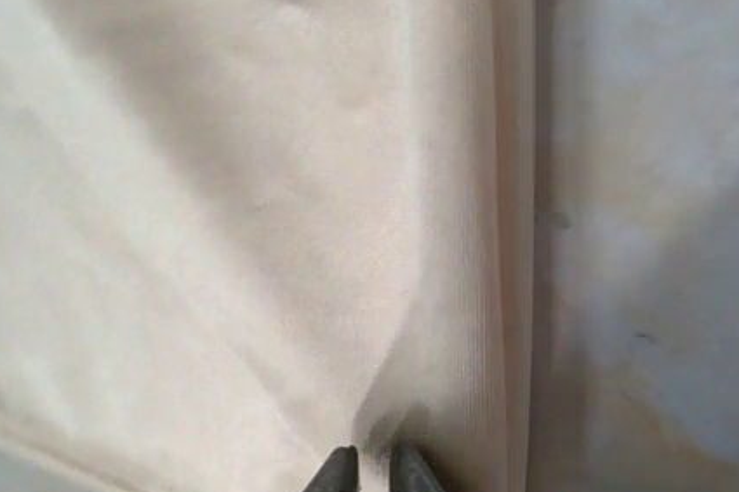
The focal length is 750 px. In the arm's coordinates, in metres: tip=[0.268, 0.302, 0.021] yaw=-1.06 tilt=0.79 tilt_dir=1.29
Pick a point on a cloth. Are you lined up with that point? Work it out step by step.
Cloth: pixel (197, 126)
Where the gripper would land, going straight down: (388, 451)
Error right in the picture ≈ -0.048 m
Error up in the picture ≈ 0.061 m
Picture right, in the arm's axes = (cos(yaw), sin(yaw)) = (cos(-1.06), sin(-1.06)) = (0.489, -0.872)
Picture up, in the arm's axes = (-sin(yaw), cos(yaw)) = (0.872, 0.489)
Move = error right * picture right + error up * picture up = -0.048 * (0.489, -0.872) + 0.061 * (0.872, 0.489) = (0.030, 0.072) m
Target = tip + move = (0.268, 0.302) + (0.030, 0.072) = (0.298, 0.374) m
Length of the move = sqrt(0.030^2 + 0.072^2) = 0.078 m
Lined up (within 0.02 m)? 0.078 >= 0.02, so no
